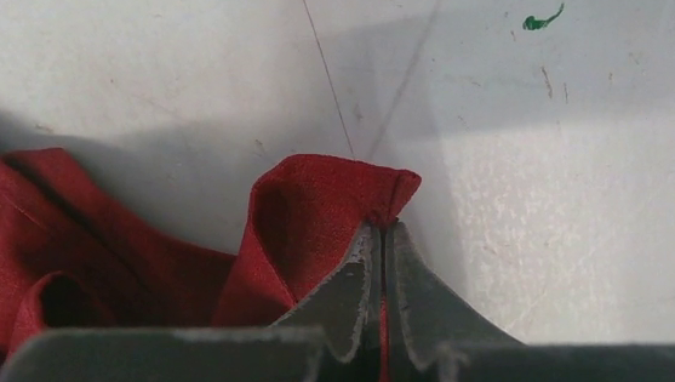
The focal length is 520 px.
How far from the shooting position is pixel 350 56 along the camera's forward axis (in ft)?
0.547

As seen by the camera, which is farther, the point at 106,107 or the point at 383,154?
the point at 106,107

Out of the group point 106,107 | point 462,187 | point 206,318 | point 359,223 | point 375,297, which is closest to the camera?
point 375,297

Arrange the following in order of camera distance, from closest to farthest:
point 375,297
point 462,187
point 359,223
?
point 375,297
point 359,223
point 462,187

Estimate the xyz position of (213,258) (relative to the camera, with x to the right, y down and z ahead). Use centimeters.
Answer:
(-4.8, 2.7, 21.5)

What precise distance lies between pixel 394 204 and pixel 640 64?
83 millimetres

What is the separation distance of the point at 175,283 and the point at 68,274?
0.125 ft

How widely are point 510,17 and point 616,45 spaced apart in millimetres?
32

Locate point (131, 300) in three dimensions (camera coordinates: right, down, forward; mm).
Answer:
(-84, 45, 225)

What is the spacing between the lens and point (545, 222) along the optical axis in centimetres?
17.3

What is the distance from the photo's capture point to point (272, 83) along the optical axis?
178 mm

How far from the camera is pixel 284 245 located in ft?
0.542

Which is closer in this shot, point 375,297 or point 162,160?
point 375,297

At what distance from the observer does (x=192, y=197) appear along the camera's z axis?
20.8cm

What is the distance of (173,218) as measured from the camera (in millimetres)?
216

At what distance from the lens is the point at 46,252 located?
21.0 centimetres

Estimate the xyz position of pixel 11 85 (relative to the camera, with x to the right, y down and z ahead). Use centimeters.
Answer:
(-12.3, -4.0, 20.9)

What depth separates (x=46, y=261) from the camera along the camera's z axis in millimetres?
210

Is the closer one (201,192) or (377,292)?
(377,292)

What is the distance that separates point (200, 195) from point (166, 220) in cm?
2.1

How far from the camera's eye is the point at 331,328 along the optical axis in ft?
0.261

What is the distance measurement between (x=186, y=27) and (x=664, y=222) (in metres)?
0.171
